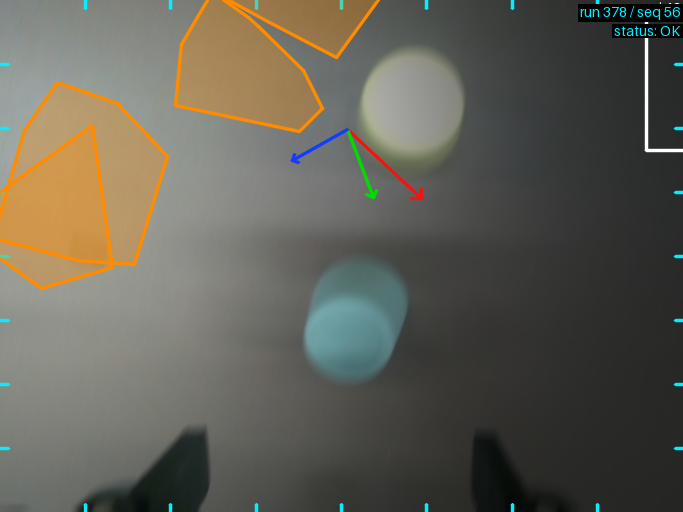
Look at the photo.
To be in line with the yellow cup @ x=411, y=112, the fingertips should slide 32 millimeters to the right.
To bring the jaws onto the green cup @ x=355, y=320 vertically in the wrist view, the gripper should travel 22 millimeters up.
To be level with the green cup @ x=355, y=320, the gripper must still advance 116 millimeters.
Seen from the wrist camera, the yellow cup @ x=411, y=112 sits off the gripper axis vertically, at 142 millimeters up.
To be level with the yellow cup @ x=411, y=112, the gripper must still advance 101 millimeters.
